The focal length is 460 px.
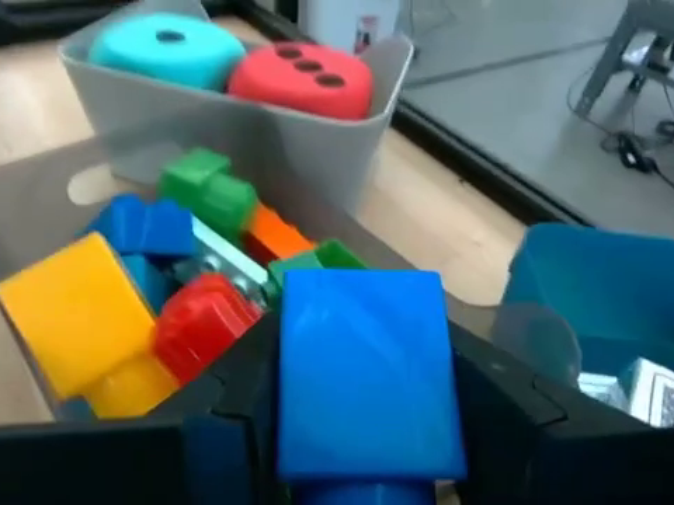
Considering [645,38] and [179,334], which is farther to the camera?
[645,38]

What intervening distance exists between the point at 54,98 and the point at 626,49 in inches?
109.26

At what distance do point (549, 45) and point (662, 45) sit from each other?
0.802 metres

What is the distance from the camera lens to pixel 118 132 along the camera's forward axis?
0.652 feet

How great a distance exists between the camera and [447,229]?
307 mm

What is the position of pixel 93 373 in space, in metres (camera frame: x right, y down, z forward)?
(-0.066, 0.033, 0.119)

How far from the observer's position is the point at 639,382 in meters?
0.168

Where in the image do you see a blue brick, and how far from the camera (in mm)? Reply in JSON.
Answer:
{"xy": [368, 368], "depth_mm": 80}

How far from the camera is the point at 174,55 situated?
25.3 cm

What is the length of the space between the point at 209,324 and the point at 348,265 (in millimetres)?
102

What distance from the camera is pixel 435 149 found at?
365mm

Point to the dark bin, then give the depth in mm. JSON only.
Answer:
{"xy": [11, 216], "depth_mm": 174}

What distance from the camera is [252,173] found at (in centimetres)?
25.0

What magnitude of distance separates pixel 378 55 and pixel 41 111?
0.266 m

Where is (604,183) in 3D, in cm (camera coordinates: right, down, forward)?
(112.9, -29.3, 196.8)

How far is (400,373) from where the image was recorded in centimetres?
8.0

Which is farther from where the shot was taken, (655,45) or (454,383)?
(655,45)

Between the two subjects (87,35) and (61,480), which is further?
(87,35)

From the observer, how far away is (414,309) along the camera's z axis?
0.087 m
